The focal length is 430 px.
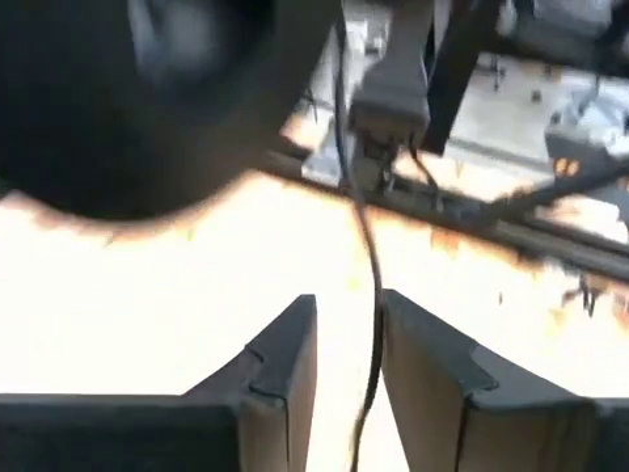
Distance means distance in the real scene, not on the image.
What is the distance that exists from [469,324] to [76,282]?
0.380 m

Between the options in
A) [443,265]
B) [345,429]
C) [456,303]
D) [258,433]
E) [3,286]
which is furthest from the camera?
[443,265]

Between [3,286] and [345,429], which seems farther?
[3,286]

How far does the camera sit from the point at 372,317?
1.351ft

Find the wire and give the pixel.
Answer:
(378, 316)

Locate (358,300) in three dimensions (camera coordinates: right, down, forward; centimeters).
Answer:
(4.4, 6.5, 42.6)

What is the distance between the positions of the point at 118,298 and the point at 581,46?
83.9 cm

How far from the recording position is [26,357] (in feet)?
1.065

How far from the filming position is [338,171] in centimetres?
55.6

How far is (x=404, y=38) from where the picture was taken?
0.455 metres

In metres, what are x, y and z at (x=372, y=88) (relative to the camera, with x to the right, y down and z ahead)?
(0.063, -0.160, 0.463)

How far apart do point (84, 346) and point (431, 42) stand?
46.2 cm

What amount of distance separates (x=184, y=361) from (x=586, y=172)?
445 mm

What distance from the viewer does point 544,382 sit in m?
0.062

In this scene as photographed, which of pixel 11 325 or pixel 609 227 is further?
pixel 609 227

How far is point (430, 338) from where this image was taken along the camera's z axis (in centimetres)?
7.7

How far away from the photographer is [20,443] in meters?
0.033

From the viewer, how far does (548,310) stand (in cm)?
45.8
